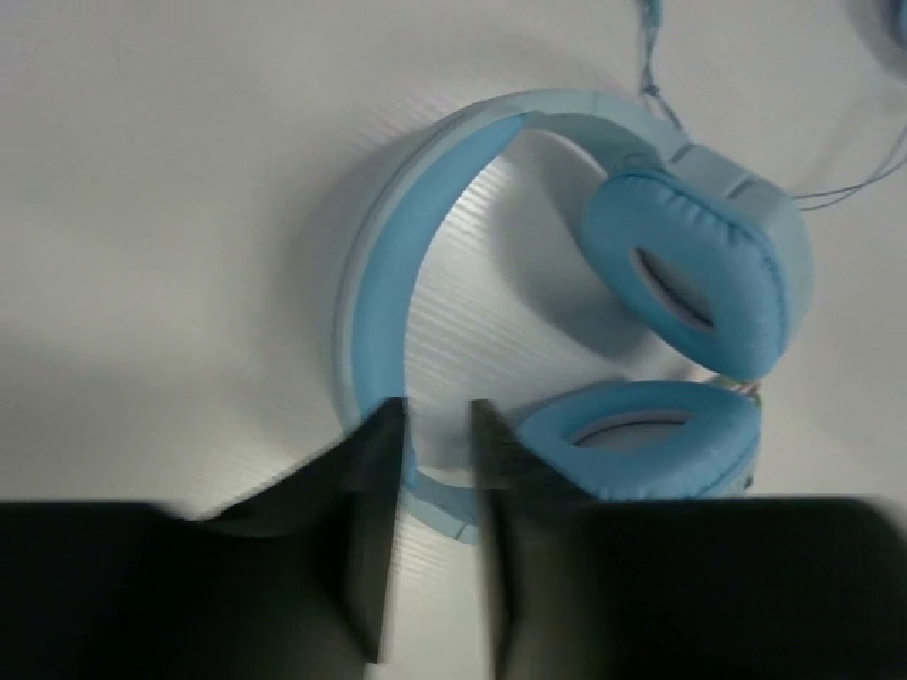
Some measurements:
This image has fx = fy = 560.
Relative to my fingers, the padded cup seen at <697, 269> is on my right.
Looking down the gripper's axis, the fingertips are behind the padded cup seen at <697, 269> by 0.069 metres.
